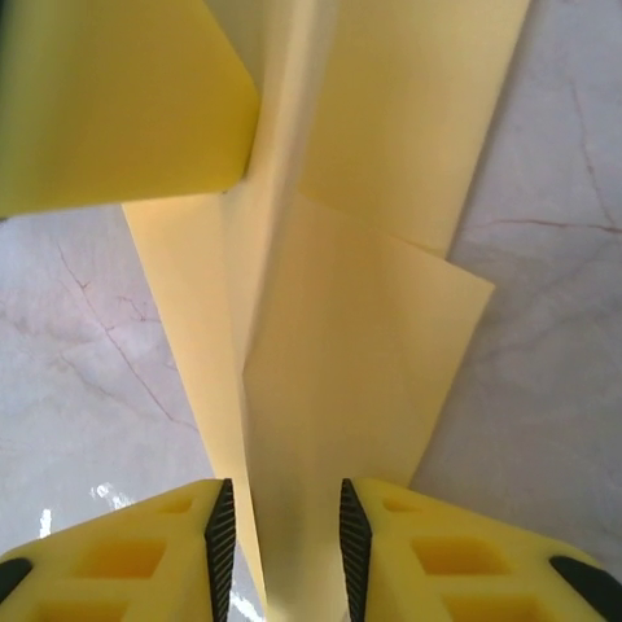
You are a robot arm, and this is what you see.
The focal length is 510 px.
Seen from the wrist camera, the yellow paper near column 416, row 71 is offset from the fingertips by 2 cm right.
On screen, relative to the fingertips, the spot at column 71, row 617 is lower.
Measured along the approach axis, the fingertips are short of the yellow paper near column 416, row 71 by 3 cm.
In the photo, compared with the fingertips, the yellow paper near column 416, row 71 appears higher.
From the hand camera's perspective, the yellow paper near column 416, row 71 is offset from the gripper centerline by 7 cm up.
